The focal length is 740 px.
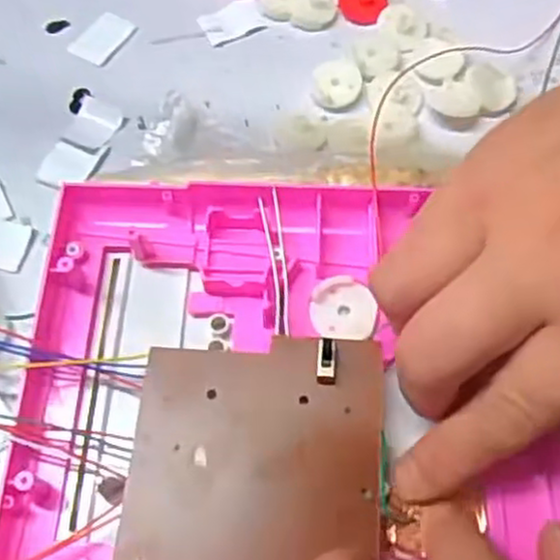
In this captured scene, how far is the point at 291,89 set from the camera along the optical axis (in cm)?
32.5

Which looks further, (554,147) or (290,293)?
(290,293)

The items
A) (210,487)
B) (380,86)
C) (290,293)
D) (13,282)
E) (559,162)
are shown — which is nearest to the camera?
(559,162)

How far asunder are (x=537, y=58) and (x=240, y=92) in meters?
0.136

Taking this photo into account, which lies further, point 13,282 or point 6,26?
point 6,26

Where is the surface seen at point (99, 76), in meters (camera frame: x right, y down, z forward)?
(-0.082, -0.092, 0.334)

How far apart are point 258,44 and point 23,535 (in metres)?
0.230

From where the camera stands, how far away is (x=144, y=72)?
33.6 centimetres

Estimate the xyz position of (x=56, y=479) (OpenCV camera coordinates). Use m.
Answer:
(-0.067, 0.060, 0.229)

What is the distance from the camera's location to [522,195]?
7.29 inches

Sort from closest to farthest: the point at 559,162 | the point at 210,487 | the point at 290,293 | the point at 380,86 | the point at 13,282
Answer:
the point at 559,162
the point at 210,487
the point at 290,293
the point at 13,282
the point at 380,86

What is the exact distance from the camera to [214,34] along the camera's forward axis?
343mm

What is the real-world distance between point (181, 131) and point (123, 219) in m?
0.064

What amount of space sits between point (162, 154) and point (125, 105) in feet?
0.129

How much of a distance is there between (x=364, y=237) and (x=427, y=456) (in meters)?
0.082

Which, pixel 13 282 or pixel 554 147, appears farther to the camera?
pixel 13 282

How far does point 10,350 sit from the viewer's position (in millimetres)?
281

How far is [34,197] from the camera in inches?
12.20

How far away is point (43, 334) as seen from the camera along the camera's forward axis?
0.249m

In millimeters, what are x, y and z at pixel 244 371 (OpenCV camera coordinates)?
(-11, 28, 230)

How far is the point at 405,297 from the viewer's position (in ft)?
0.664

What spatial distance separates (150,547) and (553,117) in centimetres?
16.1

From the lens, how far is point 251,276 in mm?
255
